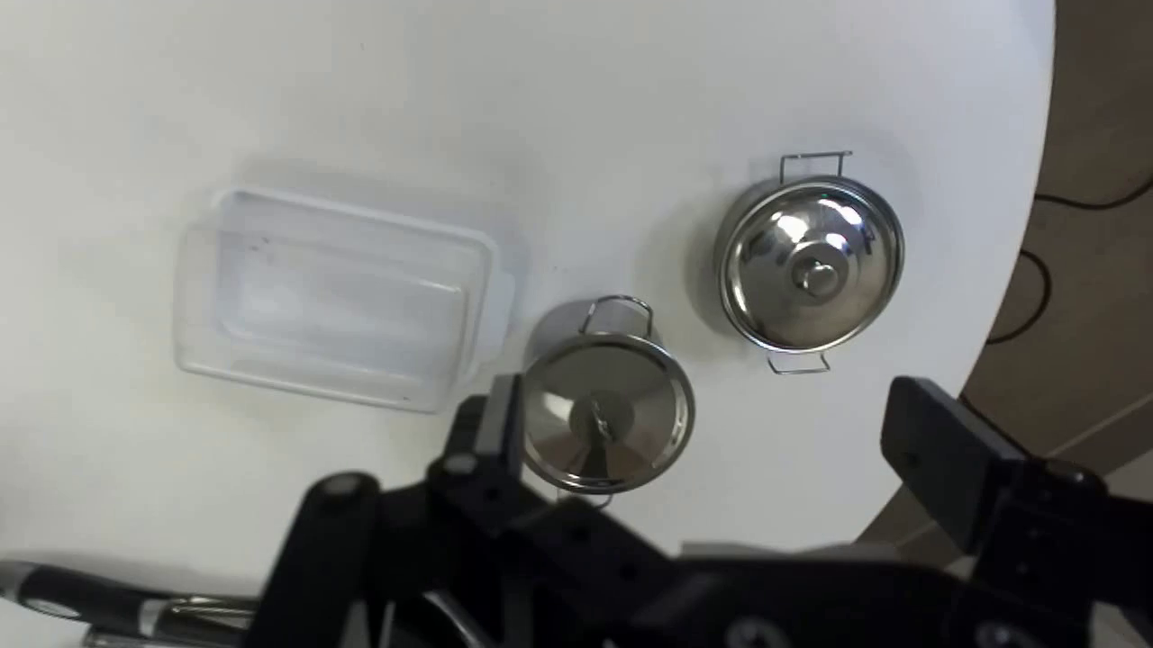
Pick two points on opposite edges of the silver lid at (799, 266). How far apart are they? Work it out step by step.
Real span: about 10.0 cm
Edges: (735, 327), (877, 194)
Apparent span = sqrt((877 - 735)^2 + (327 - 194)^2) = 195 px
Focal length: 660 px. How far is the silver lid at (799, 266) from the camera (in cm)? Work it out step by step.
Distance = focal length * real span / apparent span = 660 * 10.0 / 195 = 33.8 cm
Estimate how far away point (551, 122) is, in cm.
37.0
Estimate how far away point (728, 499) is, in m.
0.455
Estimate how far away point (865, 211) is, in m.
0.346
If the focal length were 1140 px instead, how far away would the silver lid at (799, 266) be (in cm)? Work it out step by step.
Distance = focal length * real span / apparent span = 1140 * 10.0 / 195 = 58.5 cm
